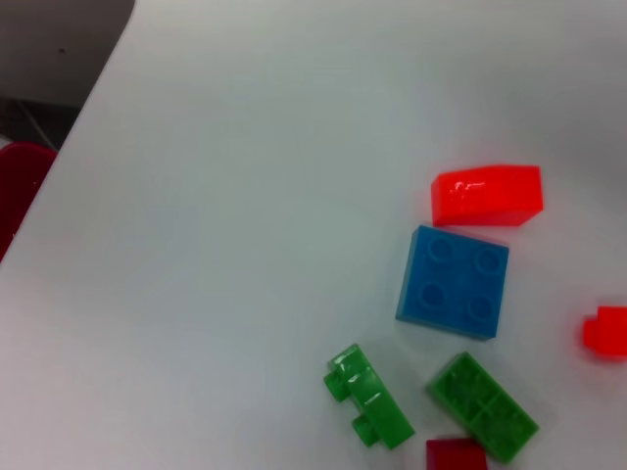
what is distance of the spot at x=362, y=202 to the camera
I need it in inches. Roughly is fine.
Answer: 8
Now determine: the dark red block @ x=457, y=454 or the spot at x=385, y=142, which is farther from the camera?
Answer: spot at x=385, y=142
What is the distance between the camera and the green block @ x=482, y=406, in inches? Roughly is fine.
Answer: 7
